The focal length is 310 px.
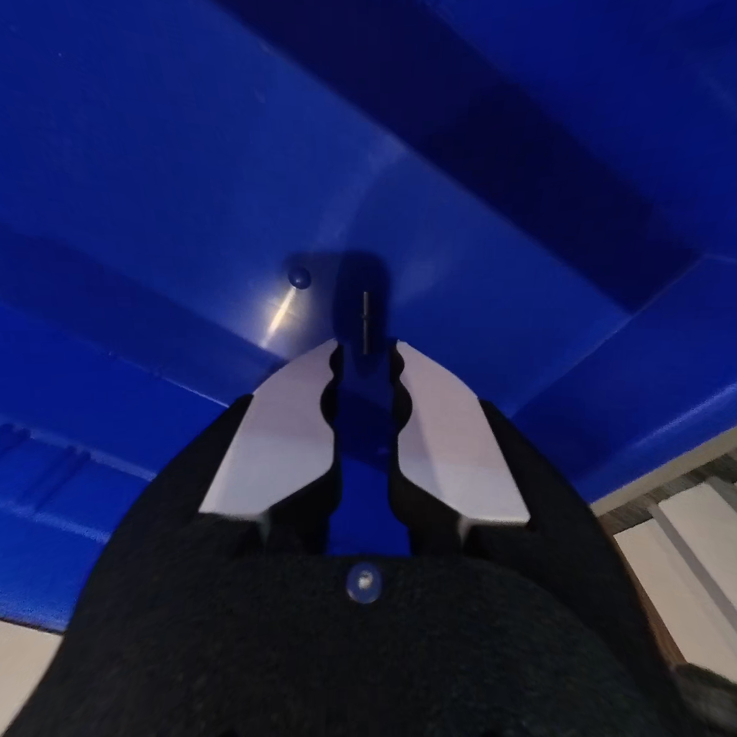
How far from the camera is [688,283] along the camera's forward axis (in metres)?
0.118

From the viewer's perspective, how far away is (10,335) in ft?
0.473

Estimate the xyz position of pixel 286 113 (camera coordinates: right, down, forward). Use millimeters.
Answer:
(-28, -86, 104)

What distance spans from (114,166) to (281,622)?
6.18 inches

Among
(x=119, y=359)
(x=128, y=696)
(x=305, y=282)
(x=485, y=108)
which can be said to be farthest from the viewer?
(x=119, y=359)

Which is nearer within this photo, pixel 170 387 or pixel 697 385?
pixel 697 385

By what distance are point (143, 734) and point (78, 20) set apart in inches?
6.80

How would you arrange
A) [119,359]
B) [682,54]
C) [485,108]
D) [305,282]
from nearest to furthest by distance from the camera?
[682,54] < [485,108] < [305,282] < [119,359]

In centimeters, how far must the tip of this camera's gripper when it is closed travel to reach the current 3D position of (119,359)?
13.3

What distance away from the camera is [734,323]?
0.332 feet

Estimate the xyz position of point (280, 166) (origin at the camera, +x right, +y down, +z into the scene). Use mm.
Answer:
(-32, -74, 112)

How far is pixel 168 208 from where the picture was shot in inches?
4.84

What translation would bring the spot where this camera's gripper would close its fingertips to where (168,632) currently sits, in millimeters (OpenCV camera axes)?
(-27, 47, -100)

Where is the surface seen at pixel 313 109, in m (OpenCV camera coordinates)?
(-0.018, -0.086, 0.103)

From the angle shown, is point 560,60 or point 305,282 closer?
point 560,60

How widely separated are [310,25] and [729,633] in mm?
1844

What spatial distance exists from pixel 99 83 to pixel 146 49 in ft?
0.070

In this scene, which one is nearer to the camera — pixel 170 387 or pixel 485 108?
pixel 485 108

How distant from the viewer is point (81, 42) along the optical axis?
98 millimetres

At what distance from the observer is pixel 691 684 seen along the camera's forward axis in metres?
0.304

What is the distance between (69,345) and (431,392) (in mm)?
180

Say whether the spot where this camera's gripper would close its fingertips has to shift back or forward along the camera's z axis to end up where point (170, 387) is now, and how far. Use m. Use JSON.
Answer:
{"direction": "forward", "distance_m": 0.026}

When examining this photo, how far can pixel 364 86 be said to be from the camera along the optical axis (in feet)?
0.323

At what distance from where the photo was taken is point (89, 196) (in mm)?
123

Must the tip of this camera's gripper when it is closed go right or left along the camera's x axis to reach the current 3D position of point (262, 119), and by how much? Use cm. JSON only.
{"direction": "left", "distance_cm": 3.5}

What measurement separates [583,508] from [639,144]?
0.107m

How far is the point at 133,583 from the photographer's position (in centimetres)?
5.2
